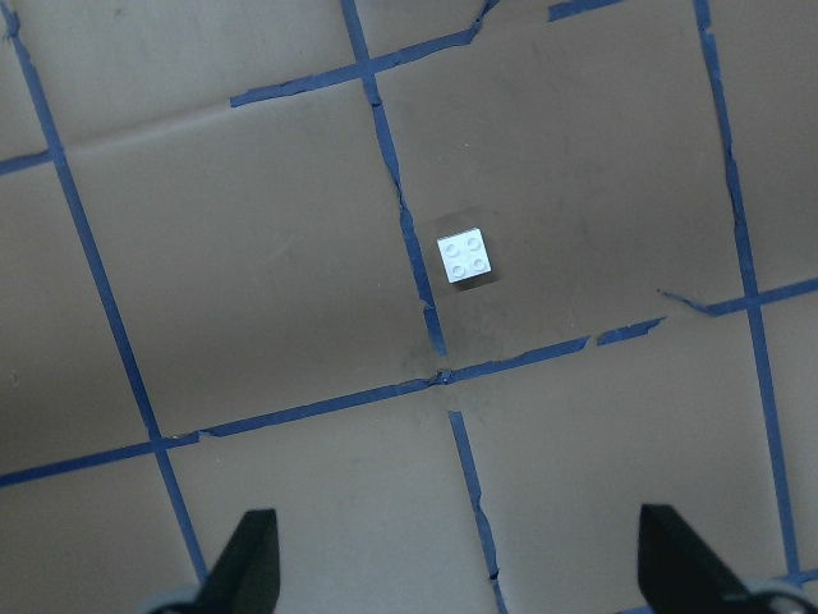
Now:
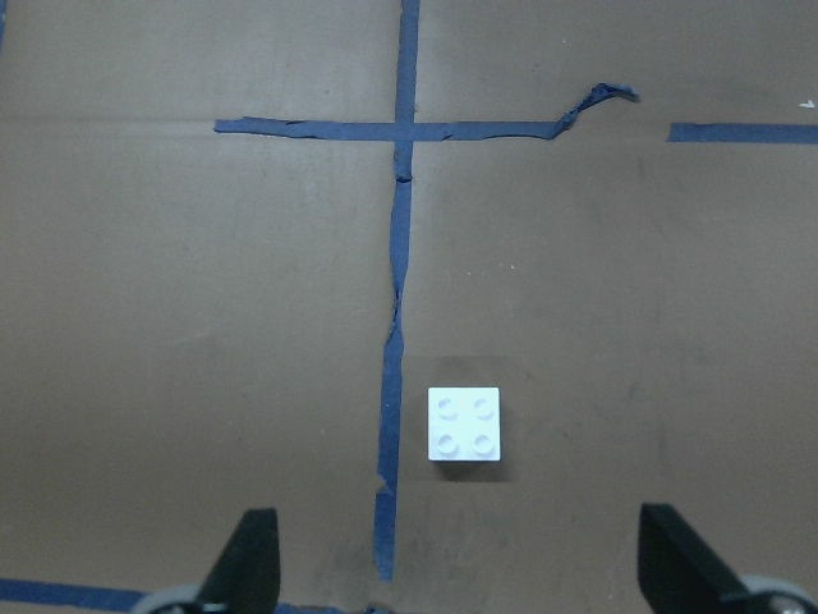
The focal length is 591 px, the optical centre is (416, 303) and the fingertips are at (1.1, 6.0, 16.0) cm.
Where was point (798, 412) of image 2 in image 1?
[662, 186]
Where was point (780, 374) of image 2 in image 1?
[648, 165]
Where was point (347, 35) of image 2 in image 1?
[298, 2]
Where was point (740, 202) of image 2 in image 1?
[606, 54]
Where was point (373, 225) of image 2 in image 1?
[366, 143]
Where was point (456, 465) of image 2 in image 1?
[466, 281]
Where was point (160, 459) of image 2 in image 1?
[286, 332]
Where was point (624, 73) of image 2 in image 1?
out of view
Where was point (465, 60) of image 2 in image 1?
out of view
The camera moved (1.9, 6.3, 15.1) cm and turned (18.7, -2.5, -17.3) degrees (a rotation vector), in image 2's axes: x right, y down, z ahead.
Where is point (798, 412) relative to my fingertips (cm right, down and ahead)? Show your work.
In image 1: (662, 186)
Lens distortion: small
With the camera's turn undone = (662, 186) rotated by (-18.7, 2.5, 17.3) degrees = (690, 463)
Shift in x = 690 - 798 = -108 px
Pixels from centre = 690 - 416 = 274 px
Depth = (focal length × move right - pixels from centre × move ahead) / shift = (591 × 1.9 - 274 × 15.1) / (-108) = (1122.9 - 4137.4) / (-108) = -3014.5 / (-108) = 27.9 cm
Right of the camera = (x - centre x) × depth / focal length = (798 - 416) × 27.9 / 591 = 18.0 cm
Down from the camera = (y - centre y) × depth / focal length = (412 - 303) × 27.9 / 591 = 5.1 cm
Offset = (right, down, depth) - fingertips = (18.0, 5.1, 27.9) - (1.1, 6.0, 16.0) = (16.9, -0.9, 11.9) cm
Is that point where the fingertips would close? no
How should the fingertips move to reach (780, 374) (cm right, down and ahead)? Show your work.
In image 1: (648, 165)
Lens distortion: small
With the camera's turn undone = (648, 165) rotated by (-18.7, 2.5, 17.3) degrees = (679, 437)
Shift in x = 679 - 780 = -101 px
Pixels from centre = 679 - 416 = 263 px
Depth = (focal length × move right - pixels from centre × move ahead) / shift = (591 × 1.9 - 263 × 15.1) / (-101) = (1122.9 - 3971.3) / (-101) = -2848.4 / (-101) = 28.2 cm
Right of the camera = (x - centre x) × depth / focal length = (780 - 416) × 28.2 / 591 = 17.4 cm
Down from the camera = (y - centre y) × depth / focal length = (374 - 303) × 28.2 / 591 = 3.4 cm
Offset = (right, down, depth) - fingertips = (17.4, 3.4, 28.2) - (1.1, 6.0, 16.0) = (16.3, -2.6, 12.2) cm
Is that point where the fingertips would close? no
